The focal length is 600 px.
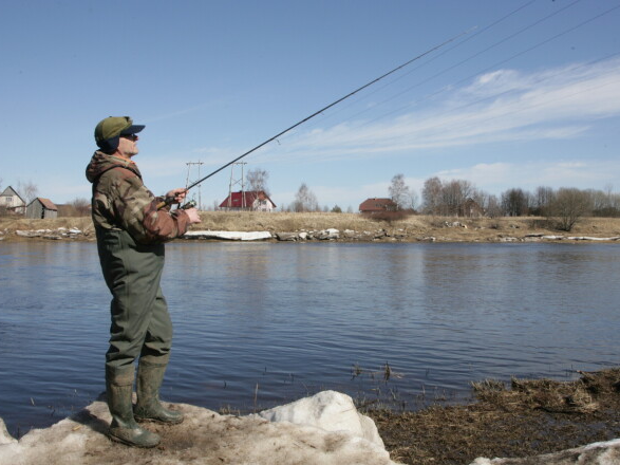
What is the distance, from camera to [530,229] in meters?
67.5

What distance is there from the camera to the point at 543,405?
22.1 ft

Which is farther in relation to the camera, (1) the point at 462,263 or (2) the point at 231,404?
(1) the point at 462,263

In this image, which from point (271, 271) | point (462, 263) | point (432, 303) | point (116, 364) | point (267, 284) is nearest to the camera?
point (116, 364)

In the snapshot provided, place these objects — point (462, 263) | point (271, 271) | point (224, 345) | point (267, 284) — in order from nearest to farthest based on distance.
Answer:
1. point (224, 345)
2. point (267, 284)
3. point (271, 271)
4. point (462, 263)

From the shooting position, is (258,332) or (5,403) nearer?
(5,403)

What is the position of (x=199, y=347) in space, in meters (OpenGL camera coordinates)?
(-2.05, -2.12, -11.09)

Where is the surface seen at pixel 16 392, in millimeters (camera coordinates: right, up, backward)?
(-3958, -2158, -8108)

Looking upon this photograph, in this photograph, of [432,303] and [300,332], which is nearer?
[300,332]

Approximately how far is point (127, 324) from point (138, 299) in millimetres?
188

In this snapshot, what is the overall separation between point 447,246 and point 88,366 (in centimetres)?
4420

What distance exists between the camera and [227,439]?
13.5 feet

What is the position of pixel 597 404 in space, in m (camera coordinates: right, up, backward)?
(3.20, -1.91, -6.62)

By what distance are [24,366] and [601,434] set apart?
27.1ft

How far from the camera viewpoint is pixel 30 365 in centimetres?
962

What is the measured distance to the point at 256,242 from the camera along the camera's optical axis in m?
56.5

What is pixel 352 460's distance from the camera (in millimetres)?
3831

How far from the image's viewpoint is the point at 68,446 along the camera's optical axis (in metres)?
3.89

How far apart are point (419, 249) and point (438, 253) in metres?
3.61

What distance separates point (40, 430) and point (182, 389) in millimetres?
4275

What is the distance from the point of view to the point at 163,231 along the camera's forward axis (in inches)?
161

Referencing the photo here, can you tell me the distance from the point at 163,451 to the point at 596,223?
75.9m

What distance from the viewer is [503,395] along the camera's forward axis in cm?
726
